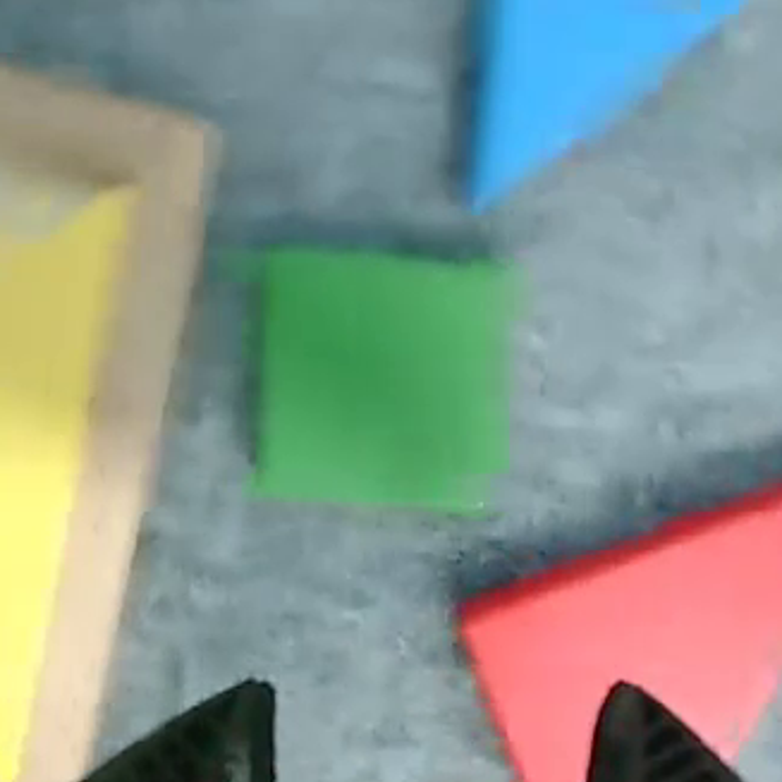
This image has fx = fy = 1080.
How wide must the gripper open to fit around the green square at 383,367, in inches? 1.4 inches.
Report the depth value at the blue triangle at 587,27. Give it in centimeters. 14.2 centimeters.
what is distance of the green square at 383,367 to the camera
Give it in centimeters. 15.2 centimeters.
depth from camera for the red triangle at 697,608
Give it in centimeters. 16.3 centimeters.
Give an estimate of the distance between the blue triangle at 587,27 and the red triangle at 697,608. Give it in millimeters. 84 millimeters.
